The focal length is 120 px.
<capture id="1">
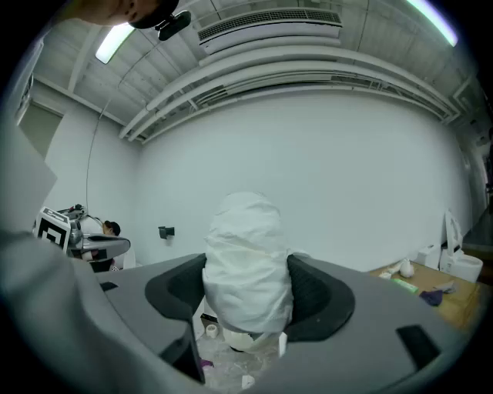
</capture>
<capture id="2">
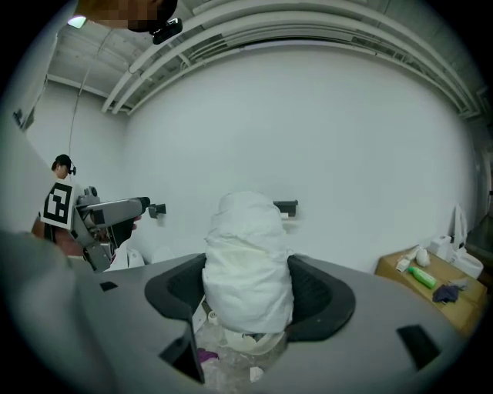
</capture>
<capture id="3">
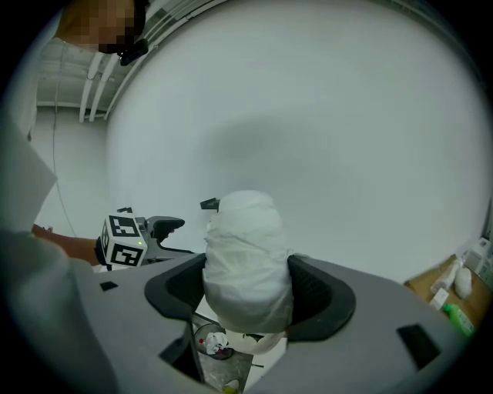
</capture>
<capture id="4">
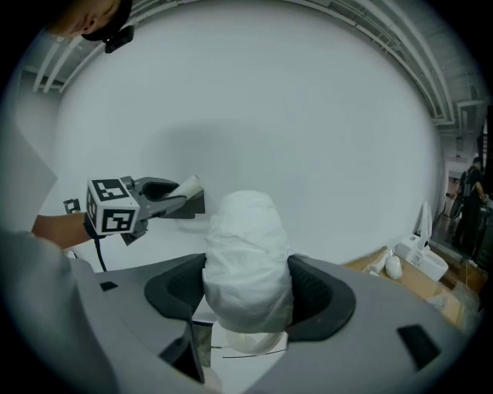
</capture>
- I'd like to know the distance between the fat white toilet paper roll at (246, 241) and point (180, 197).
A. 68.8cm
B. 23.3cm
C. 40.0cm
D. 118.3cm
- B.
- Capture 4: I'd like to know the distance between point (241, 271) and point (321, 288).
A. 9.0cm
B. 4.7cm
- B.
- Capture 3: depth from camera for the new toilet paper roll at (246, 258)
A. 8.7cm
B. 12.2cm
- A.
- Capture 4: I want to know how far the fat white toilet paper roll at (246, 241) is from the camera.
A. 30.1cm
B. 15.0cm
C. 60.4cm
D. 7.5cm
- D.
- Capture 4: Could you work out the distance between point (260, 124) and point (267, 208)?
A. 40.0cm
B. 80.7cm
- A.
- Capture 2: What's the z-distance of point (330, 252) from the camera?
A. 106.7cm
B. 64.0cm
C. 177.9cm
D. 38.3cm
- B.
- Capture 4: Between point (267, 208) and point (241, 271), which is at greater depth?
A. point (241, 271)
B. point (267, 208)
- B.
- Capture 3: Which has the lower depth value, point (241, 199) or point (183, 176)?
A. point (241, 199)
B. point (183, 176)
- A.
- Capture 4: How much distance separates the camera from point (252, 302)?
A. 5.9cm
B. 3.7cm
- A.
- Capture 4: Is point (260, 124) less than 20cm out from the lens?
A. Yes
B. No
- B.
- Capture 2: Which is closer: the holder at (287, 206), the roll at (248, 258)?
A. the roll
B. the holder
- A.
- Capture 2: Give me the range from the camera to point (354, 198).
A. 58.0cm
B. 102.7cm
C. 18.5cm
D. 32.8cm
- A.
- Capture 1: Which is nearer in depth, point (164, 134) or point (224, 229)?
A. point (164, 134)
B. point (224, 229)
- B.
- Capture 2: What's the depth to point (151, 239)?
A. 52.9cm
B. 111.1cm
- B.
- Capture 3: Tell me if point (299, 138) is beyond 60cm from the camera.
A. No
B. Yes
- A.
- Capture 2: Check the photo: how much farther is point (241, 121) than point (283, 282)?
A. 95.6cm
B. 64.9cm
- B.
